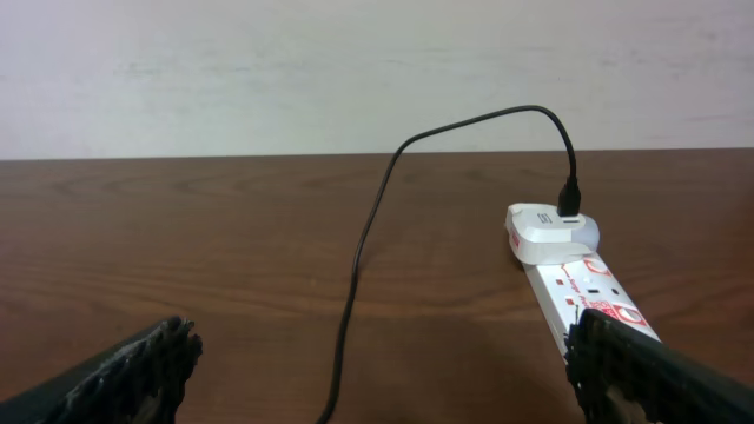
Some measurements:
> For this image, determine the depth of the white adapter at (550,239). Measure in millimetres.
322 mm
> Is the white adapter at (550,239) on the left or right of the gripper as seen in the photo?
Right
